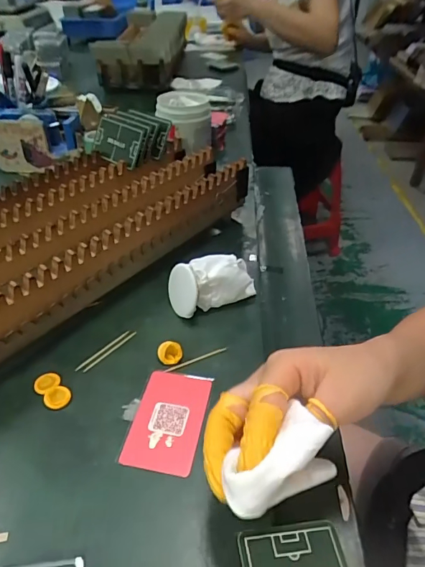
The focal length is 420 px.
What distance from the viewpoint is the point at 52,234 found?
1.355 feet

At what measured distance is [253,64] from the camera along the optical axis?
137.1 centimetres

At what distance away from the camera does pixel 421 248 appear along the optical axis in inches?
68.17

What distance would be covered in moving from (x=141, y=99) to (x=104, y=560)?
1010 mm

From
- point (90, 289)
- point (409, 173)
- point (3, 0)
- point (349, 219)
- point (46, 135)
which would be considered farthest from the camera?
point (409, 173)

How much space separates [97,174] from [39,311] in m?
0.20

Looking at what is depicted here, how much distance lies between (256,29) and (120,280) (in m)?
1.15

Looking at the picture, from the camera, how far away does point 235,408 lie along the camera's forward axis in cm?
25.8

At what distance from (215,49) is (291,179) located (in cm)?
79.9

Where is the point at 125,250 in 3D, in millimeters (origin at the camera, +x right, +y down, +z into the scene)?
(-87, -33, 421)

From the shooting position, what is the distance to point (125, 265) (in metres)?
0.43

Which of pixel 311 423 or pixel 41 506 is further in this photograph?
pixel 41 506

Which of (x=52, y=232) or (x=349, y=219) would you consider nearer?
(x=52, y=232)

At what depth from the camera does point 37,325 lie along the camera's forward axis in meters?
0.37

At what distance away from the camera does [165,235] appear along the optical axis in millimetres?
458

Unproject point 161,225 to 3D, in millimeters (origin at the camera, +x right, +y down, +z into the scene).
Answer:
(-55, -62, 448)

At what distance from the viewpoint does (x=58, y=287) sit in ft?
1.22

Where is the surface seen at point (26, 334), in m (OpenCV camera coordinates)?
(-0.161, 0.044, 0.363)

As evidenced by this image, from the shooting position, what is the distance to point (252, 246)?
0.52 metres

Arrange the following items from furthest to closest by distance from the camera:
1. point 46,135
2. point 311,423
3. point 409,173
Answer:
point 409,173
point 46,135
point 311,423

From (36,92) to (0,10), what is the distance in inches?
32.31

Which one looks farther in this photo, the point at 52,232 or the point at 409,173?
the point at 409,173

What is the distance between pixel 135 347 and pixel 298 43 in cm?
111.5
